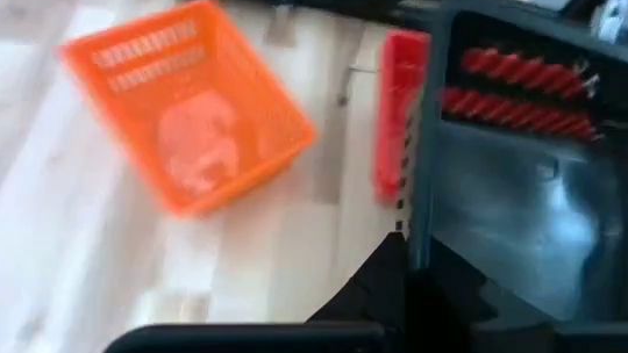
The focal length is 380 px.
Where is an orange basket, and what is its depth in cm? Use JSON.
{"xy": [187, 105], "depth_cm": 32.2}
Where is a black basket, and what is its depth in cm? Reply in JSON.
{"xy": [542, 221], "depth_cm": 16.2}
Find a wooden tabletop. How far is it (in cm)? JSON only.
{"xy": [65, 273], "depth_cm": 25.6}
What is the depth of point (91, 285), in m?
0.258
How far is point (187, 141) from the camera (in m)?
0.310
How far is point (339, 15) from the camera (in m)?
0.404
